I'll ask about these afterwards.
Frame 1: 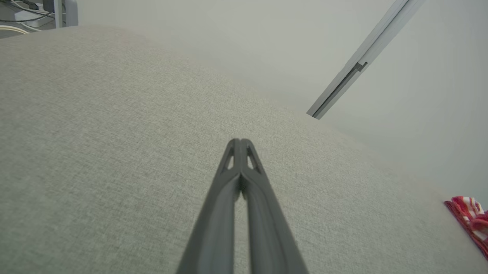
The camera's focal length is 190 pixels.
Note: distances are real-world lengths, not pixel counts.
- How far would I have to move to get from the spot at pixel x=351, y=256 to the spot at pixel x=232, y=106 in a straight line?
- 0.248 m
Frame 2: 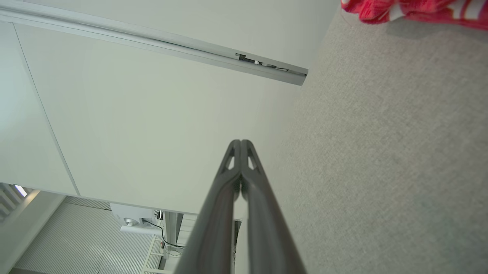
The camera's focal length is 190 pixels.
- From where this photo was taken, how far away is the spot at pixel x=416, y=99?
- 0.138 m
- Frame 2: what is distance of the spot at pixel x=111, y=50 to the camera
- 0.614 m
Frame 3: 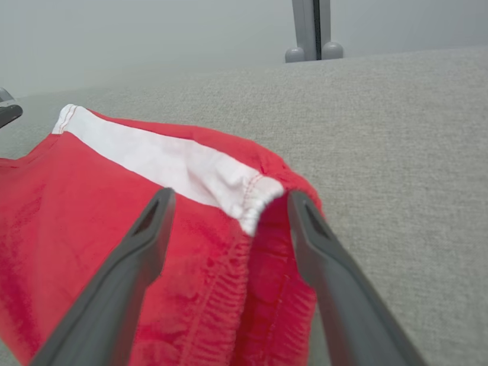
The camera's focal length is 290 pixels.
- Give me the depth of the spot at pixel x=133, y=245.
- 0.078 m
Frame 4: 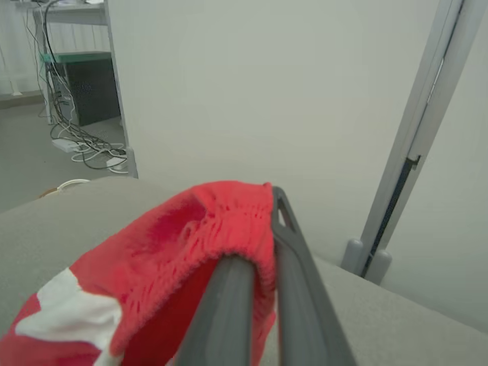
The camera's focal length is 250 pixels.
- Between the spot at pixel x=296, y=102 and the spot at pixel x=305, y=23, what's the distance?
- 0.168 m
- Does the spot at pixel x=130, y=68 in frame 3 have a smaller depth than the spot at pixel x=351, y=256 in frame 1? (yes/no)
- no
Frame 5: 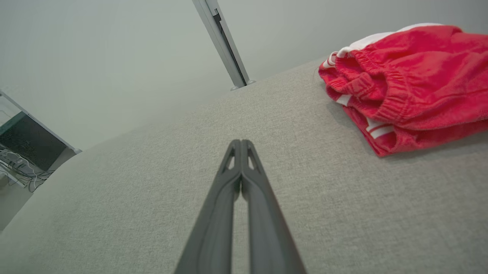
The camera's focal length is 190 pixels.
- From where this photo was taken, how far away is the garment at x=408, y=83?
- 0.147 m
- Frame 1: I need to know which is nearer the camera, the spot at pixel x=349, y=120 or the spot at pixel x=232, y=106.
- the spot at pixel x=232, y=106
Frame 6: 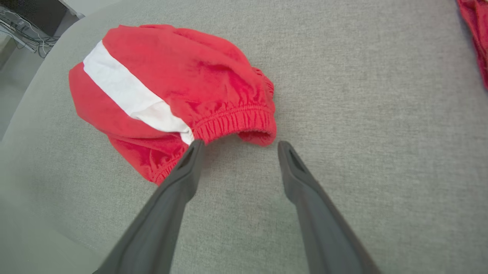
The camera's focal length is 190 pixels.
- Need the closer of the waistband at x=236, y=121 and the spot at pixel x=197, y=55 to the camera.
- the waistband at x=236, y=121
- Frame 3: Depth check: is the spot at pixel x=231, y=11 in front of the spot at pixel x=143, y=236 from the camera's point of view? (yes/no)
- no
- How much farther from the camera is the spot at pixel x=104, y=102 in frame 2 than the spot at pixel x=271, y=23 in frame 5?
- 0.153 m
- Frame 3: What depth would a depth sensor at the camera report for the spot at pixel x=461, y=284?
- 0.132 m
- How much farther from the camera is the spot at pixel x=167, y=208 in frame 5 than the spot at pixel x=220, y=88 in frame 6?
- 0.082 m
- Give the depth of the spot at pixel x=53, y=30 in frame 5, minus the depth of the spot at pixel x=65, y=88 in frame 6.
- 0.297 m
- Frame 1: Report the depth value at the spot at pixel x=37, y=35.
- 0.256 m
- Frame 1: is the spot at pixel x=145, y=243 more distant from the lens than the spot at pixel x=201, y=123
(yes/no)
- no
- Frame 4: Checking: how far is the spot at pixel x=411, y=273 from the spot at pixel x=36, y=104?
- 3.224 m
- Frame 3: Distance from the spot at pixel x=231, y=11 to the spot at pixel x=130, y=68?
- 0.317 m
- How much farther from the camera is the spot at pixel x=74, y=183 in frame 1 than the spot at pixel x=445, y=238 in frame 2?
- 0.036 m
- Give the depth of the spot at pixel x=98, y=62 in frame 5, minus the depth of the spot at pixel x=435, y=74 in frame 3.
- 0.446 m
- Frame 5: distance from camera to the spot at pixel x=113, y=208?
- 0.273 m
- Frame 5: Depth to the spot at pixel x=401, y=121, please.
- 0.142 m
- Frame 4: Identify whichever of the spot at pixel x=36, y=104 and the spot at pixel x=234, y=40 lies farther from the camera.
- the spot at pixel x=36, y=104
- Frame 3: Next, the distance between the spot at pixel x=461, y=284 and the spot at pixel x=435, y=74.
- 0.187 m
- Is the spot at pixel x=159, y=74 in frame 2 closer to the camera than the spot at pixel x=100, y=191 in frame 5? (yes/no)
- no
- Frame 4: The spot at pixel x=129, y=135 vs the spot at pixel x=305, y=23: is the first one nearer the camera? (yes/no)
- no
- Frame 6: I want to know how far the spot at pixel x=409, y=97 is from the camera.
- 0.140 m
